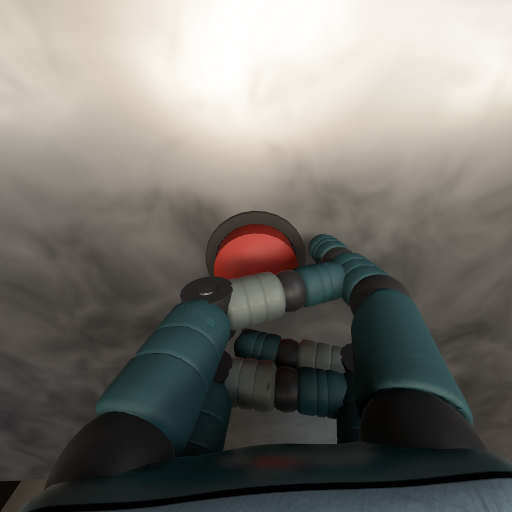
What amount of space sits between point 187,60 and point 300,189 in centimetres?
8.3

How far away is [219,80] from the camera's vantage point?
109mm

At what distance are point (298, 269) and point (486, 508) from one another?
0.224ft

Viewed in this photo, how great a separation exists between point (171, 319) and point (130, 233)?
0.105m

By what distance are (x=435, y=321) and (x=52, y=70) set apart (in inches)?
11.46

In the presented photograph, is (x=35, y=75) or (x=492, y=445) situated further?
(x=492, y=445)

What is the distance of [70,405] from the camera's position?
8.98 inches

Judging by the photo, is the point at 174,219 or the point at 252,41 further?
the point at 174,219

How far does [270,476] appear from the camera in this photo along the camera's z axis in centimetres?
2.8

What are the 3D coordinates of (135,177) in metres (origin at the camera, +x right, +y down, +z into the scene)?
(-0.069, -0.045, 0.129)

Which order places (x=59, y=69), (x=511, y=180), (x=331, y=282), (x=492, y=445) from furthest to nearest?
(x=492, y=445)
(x=511, y=180)
(x=59, y=69)
(x=331, y=282)

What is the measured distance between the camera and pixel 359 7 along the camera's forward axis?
98 mm

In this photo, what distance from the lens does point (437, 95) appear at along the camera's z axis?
0.113m

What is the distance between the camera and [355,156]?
12.5cm

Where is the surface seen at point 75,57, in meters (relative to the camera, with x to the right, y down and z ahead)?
(-0.084, -0.092, 0.104)

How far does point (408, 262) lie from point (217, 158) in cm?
14.5

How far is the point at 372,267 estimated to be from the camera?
0.084m

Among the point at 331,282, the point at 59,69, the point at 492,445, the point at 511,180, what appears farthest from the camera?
the point at 492,445

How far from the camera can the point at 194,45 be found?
0.103 m

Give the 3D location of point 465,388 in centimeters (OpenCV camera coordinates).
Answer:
(21.0, 13.3, 22.5)

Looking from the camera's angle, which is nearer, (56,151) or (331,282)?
(331,282)

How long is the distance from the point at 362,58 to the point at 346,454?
0.147m

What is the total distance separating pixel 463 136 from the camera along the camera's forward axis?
12.2 centimetres
